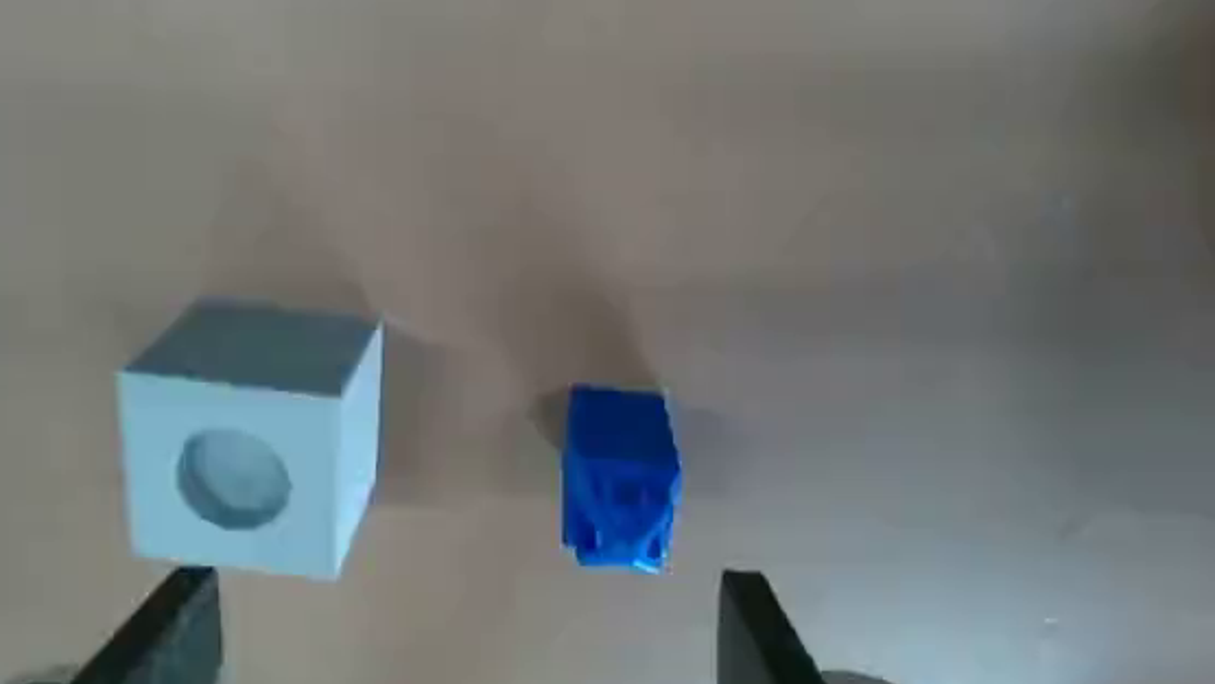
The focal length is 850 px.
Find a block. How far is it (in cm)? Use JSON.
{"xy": [250, 405], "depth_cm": 34.0}
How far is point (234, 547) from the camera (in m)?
0.366
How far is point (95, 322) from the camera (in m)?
0.415
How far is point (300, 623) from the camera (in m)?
0.476
